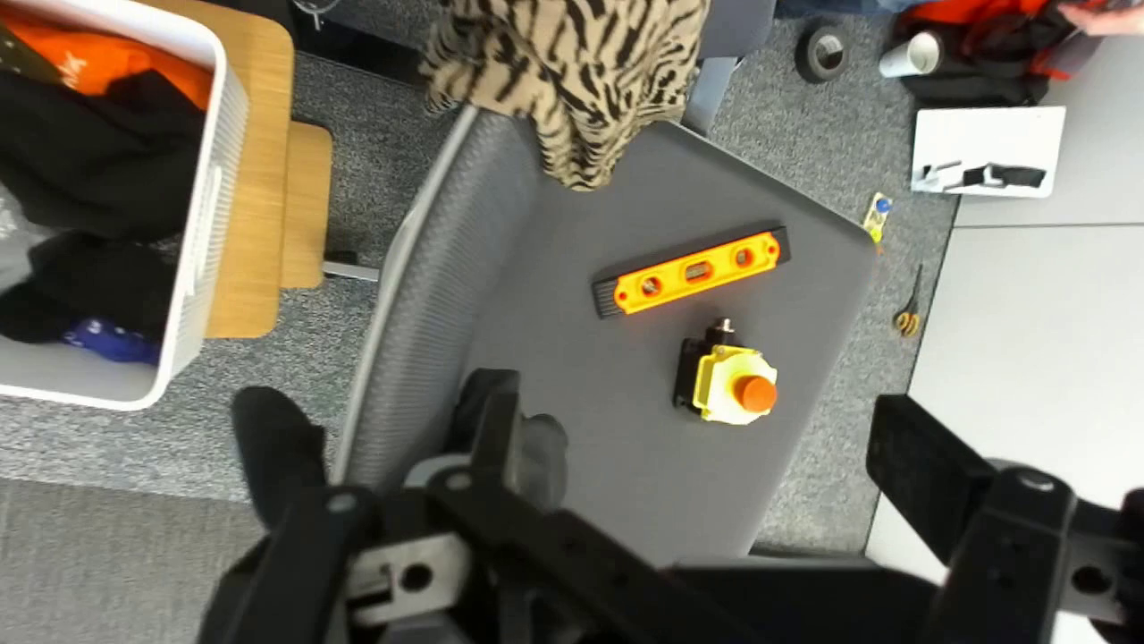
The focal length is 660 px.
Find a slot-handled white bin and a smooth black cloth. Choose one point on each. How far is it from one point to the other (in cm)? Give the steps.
Slot-handled white bin: pixel (49, 372), depth ~ 52.0 cm
Smooth black cloth: pixel (96, 150), depth ~ 51.5 cm
Difference across the image ~ 17.9 cm
Depth difference = 52.0 - 51.5 = 0.5 cm
Distance = sqrt(difference across the image**2 + depth difference**2) = sqrt(17.9**2 + 0.5**2) = 17.9 cm
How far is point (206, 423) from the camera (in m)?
1.24
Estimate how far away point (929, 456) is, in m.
0.13
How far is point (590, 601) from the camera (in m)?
0.08
